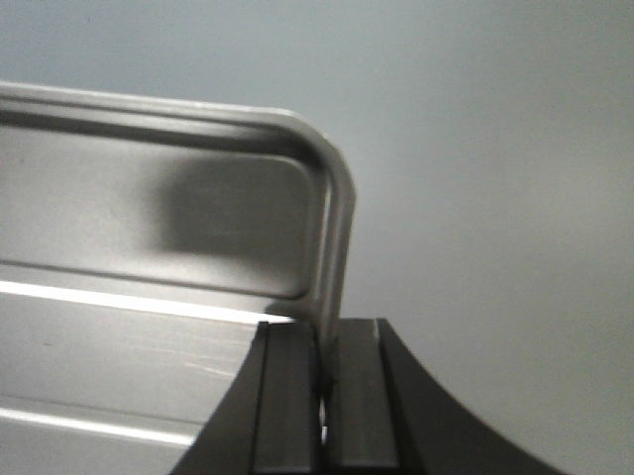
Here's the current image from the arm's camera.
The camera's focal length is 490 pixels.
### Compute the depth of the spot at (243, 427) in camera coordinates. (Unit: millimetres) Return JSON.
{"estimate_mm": 79}

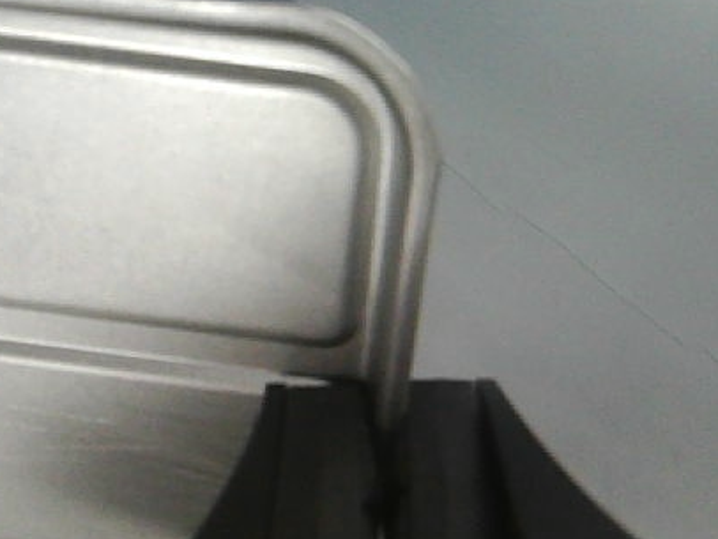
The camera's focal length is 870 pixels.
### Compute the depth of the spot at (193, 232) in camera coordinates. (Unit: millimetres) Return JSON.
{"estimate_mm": 114}

